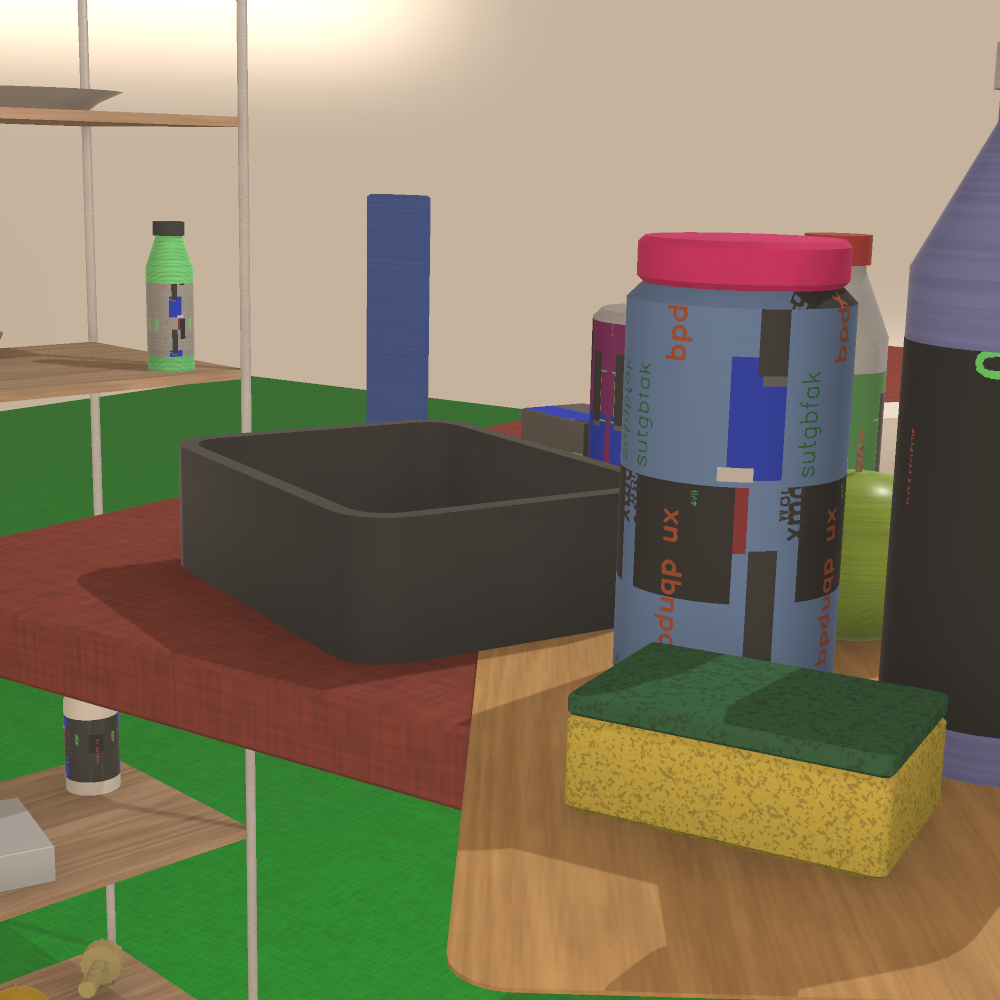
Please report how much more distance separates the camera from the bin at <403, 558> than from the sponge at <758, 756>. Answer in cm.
14.8cm
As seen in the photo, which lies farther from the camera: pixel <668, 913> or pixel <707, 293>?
pixel <707, 293>
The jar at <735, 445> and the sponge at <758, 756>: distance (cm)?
12.0cm
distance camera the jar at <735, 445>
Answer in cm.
49.8cm
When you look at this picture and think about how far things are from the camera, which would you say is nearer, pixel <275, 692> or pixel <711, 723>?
pixel <711, 723>
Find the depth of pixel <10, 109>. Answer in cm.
135.1cm
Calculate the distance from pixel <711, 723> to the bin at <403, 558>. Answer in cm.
17.3cm
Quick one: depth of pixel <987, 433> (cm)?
44.9cm
